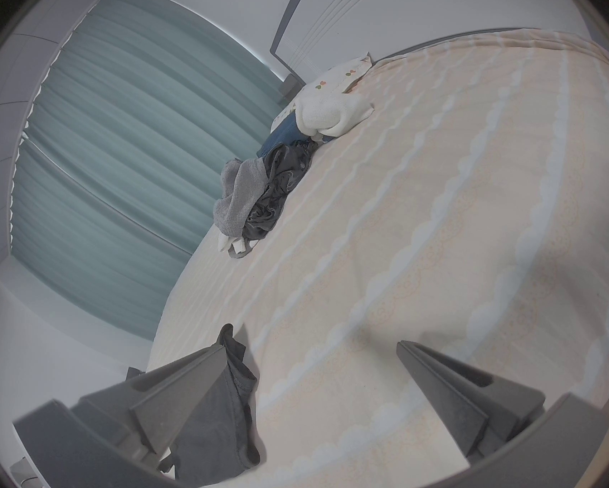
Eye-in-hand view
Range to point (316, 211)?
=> About 27.8 centimeters
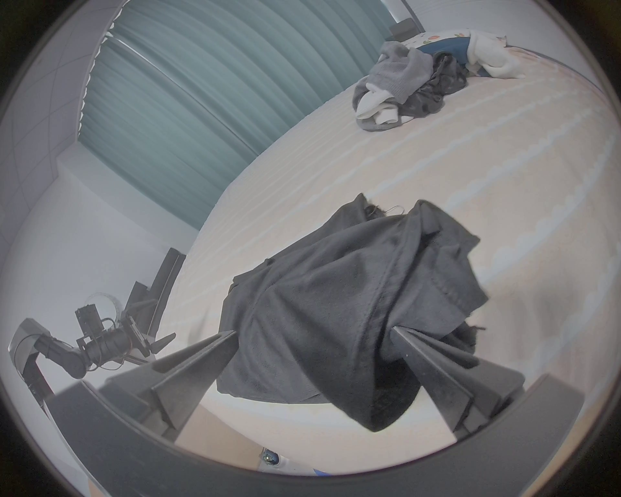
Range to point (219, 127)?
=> About 123.9 centimeters
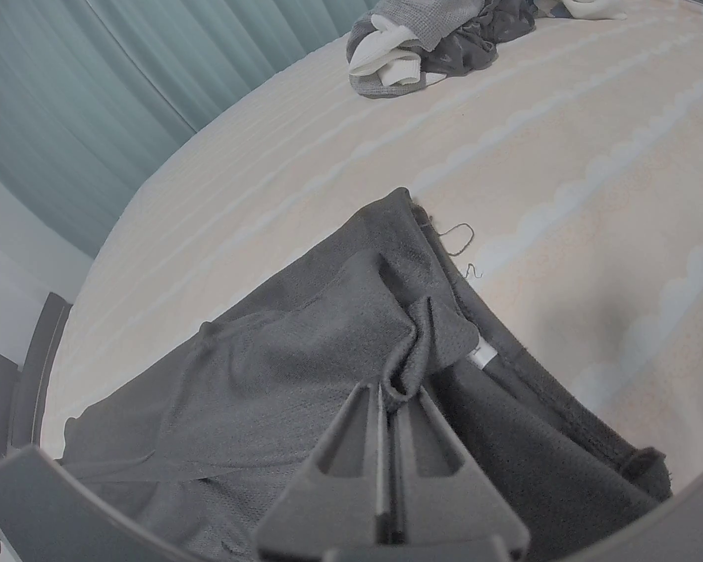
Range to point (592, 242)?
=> About 9.0 centimeters
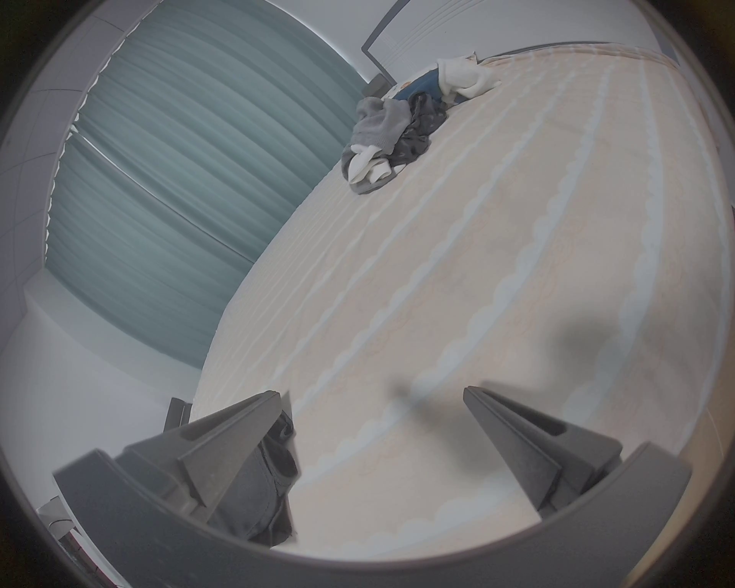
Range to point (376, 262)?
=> About 23.3 centimeters
